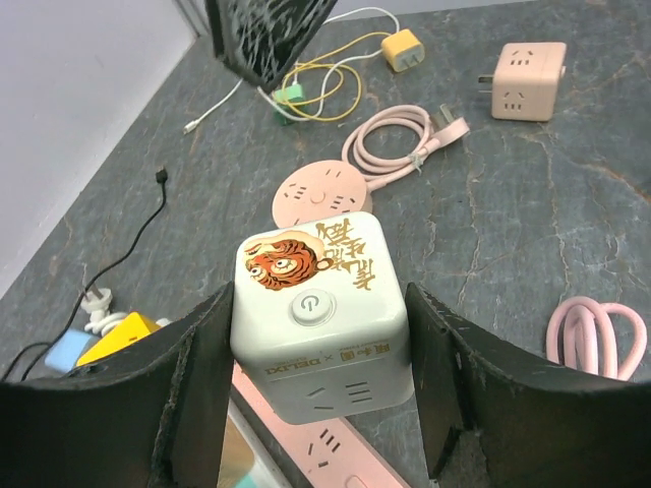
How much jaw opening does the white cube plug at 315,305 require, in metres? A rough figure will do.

0.05 m

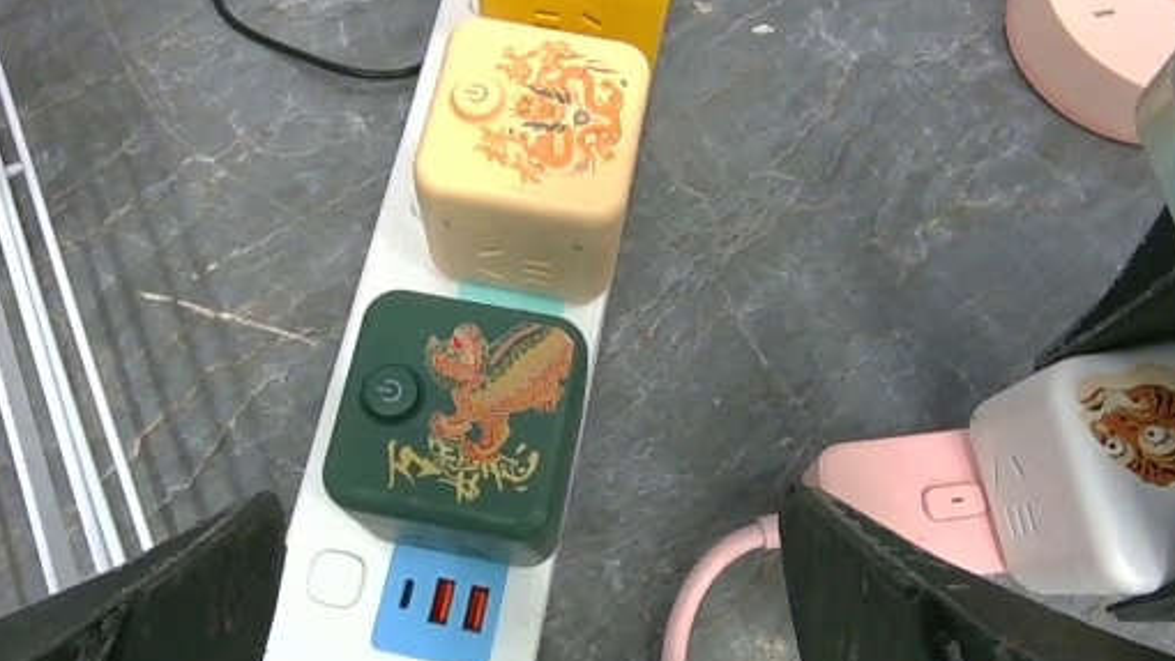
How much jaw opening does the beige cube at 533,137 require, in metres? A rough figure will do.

0.06 m

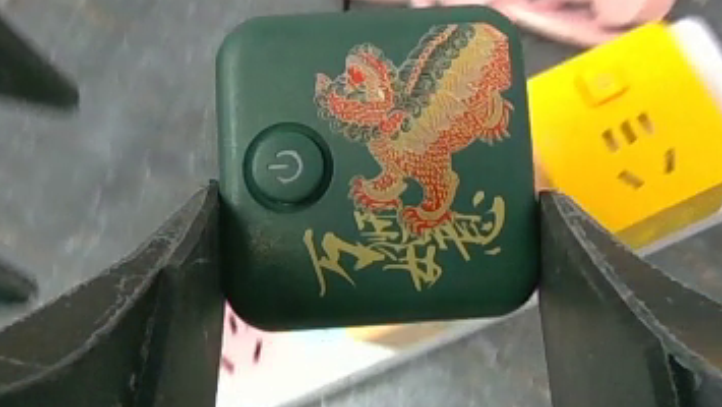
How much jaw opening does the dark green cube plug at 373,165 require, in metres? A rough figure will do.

0.06 m

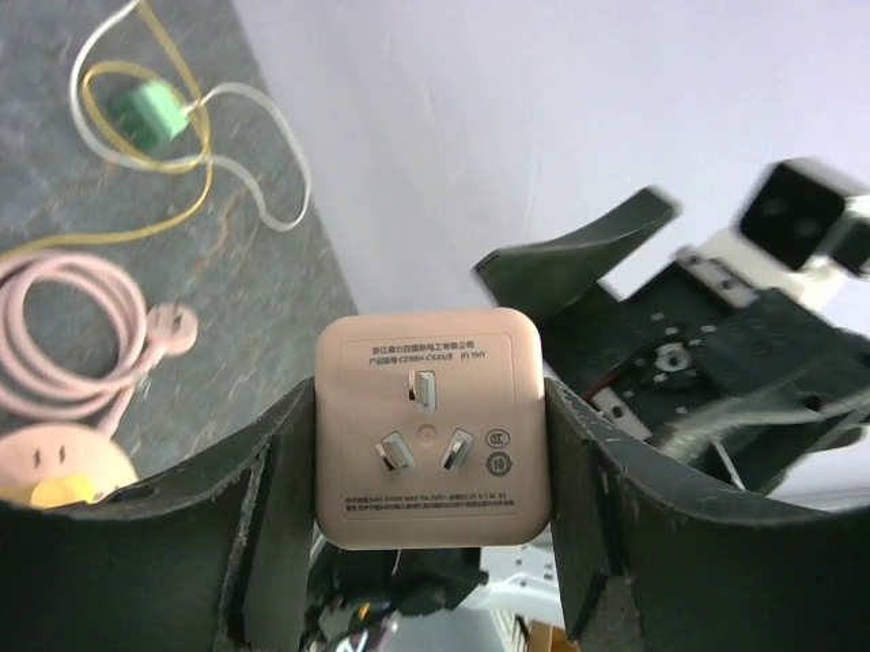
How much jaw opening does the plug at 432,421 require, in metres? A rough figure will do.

0.05 m

